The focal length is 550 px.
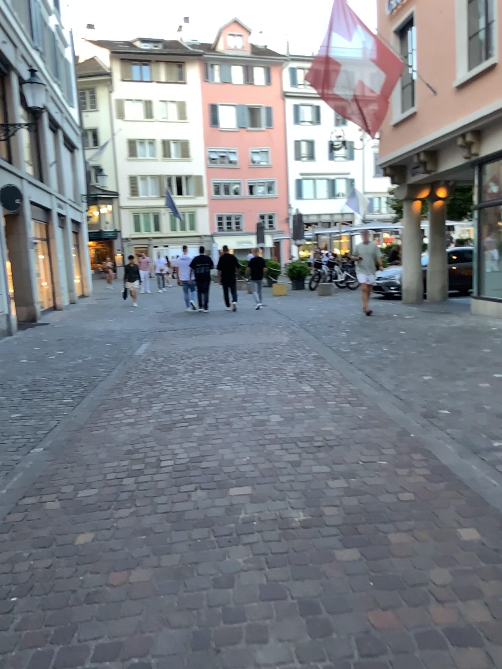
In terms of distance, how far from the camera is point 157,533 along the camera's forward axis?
2662 mm

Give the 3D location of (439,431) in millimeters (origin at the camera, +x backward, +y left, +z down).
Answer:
(-3885, -1329, 731)

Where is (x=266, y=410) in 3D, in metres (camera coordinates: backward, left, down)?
(-4.61, -0.14, 0.69)

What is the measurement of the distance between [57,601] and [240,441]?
1883mm

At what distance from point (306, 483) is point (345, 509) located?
0.38m

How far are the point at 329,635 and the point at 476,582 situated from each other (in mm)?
657

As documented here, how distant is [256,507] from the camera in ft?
9.43

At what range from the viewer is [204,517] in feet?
9.16

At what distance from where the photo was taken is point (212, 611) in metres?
2.04

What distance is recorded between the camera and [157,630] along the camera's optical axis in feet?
6.41

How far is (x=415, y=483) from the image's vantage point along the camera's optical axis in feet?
10.0

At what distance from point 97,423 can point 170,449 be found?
1043mm

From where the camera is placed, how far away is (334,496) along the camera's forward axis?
295 cm

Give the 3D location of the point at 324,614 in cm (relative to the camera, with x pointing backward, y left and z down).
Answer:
(-198, -27, 103)

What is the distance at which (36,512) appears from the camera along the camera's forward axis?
9.90 feet

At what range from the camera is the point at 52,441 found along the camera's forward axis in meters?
4.21
